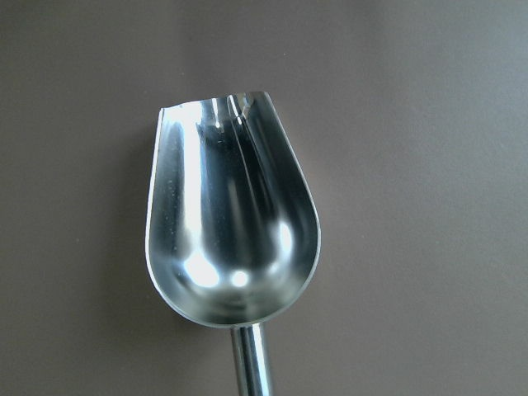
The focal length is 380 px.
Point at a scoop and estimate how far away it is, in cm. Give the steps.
Location: (233, 238)
Endpoints: (146, 243), (319, 243)
Size in pixels = 319 - 146 = 173 px
Actual size: about 9.8 cm
Depth = focal length * actual size / size in pixels = 380 * 9.8 / 173 = 21.5 cm
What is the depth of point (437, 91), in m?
0.253
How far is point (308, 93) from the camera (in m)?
0.258
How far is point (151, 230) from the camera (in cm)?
22.2
